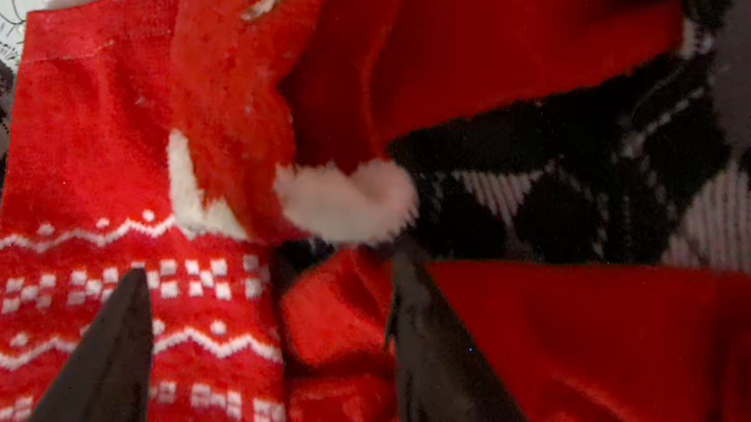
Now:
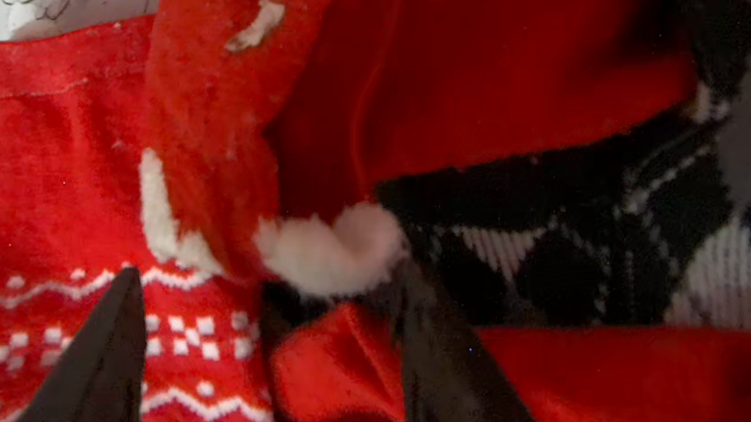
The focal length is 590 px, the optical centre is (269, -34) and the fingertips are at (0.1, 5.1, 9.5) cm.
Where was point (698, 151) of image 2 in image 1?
[692, 94]
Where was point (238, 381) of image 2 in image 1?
[248, 319]
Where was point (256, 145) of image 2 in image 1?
[271, 98]
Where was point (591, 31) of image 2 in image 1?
out of view
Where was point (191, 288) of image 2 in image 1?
[206, 233]
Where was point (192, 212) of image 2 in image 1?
[215, 180]
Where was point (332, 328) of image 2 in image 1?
[338, 267]
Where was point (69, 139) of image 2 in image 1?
[96, 97]
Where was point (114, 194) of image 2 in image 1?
[136, 146]
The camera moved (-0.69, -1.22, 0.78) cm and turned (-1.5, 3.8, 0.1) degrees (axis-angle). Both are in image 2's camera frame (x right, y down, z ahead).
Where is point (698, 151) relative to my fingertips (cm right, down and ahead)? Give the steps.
In image 1: (692, 94)
Lens distortion: small
Corrected for the turn = (692, 94) rotated by (1.5, -3.8, -0.1) degrees = (634, 72)
Disparity in y = 72 - 151 = -79 px
Pixels from centre = 72 - (-34) = 106 px
Depth = (focal length * move down - pixels from centre * move ahead) / disparity = (590 * (-1.22) - 106 * 0.78) / (-79) = (-719.8 - 82.68) / (-79) = -802.48 / (-79) = 10.2 cm
Right of the camera ≈ 7.4 cm
Down from the camera ≈ 3.0 cm
From the fingertips = (right, down, depth) - fingertips = (7.4, 3.0, 10.2) - (0.1, 5.1, 9.5) = (7.3, -2.1, 0.7) cm
Between the fingers? no
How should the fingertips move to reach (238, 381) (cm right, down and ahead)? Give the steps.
In image 1: (248, 319)
Lens distortion: small
Corrected for the turn = (248, 319) rotated by (1.5, -3.8, -0.1) degrees = (210, 300)
Disparity in y = 300 - 381 = -81 px
Pixels from centre = 300 - (-34) = 334 px
Depth = (focal length * move down - pixels from centre * move ahead) / disparity = (590 * (-1.22) - 334 * 0.78) / (-81) = (-719.8 - 260.52) / (-81) = -980.32 / (-81) = 12.1 cm
Right of the camera ≈ -0.6 cm
Down from the camera ≈ 7.9 cm
From the fingertips = (right, down, depth) - fingertips = (-0.6, 7.9, 12.1) - (0.1, 5.1, 9.5) = (-0.7, 2.8, 2.6) cm
Between the fingers? no
